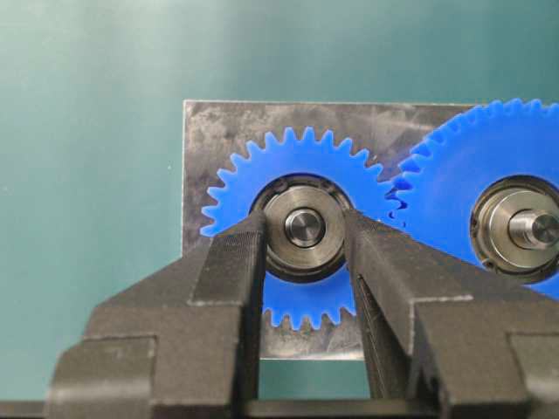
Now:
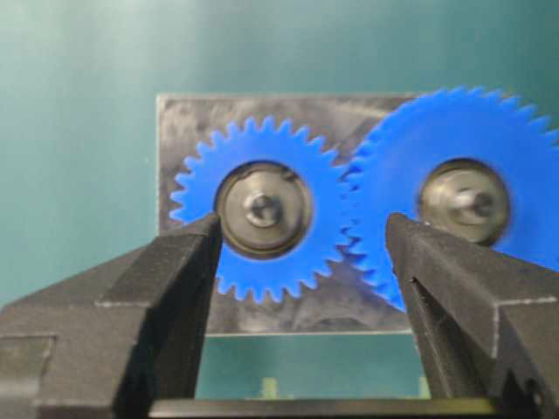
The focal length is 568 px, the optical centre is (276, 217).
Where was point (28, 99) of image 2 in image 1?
[44, 101]
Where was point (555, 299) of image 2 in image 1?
on the gripper
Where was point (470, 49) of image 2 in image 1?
[516, 56]
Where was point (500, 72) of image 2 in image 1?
[548, 81]
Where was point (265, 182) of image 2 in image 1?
[304, 197]
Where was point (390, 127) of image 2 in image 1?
[443, 141]
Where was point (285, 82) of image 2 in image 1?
[318, 88]
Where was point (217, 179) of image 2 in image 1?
[253, 193]
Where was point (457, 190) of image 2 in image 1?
[517, 211]
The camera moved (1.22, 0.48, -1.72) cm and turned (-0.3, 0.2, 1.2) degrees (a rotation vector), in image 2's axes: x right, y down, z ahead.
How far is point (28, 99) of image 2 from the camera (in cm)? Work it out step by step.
Match in image 1: (44, 101)
Lens distortion: small
Corrected for the turn = (44, 101) rotated by (0.3, -0.2, -1.2) degrees = (39, 103)
Disparity in x = 39 − 28 = 11 px
Pixels from centre = 39 − 276 = -237 px
Depth = (focal length × move right − pixels from centre × move ahead) / disparity = (568 × 1.22 − (-237) × (-1.72)) / 11 = (692.96 − 407.64) / 11 = 285.32 / 11 = 25.9 cm
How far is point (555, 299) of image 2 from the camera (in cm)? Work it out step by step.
Match in image 1: it moves with the camera, so can't triangulate
Depth ≈ 8.5 cm
